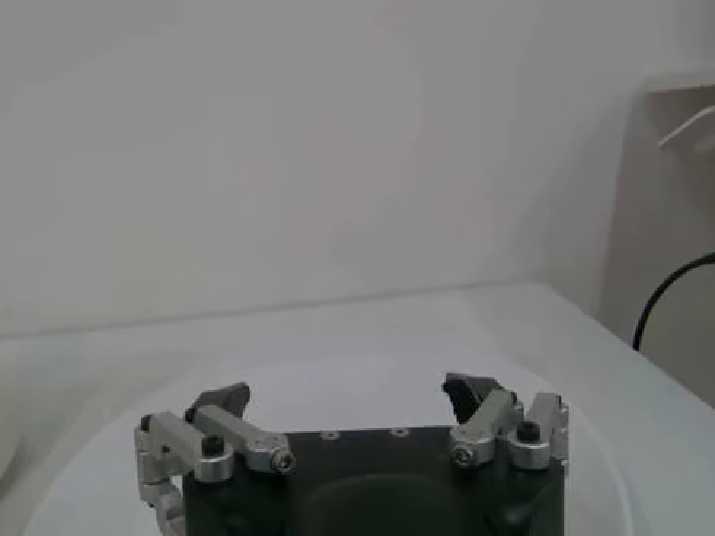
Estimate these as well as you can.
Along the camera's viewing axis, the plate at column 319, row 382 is 15.1 inches out.
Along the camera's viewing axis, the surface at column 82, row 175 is 21.6 inches out.
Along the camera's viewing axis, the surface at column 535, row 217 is 22.7 inches out.
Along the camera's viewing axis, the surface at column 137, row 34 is 19.8 inches out.
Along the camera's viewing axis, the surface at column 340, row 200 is 22.3 inches out.
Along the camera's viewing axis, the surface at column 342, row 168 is 21.8 inches out.
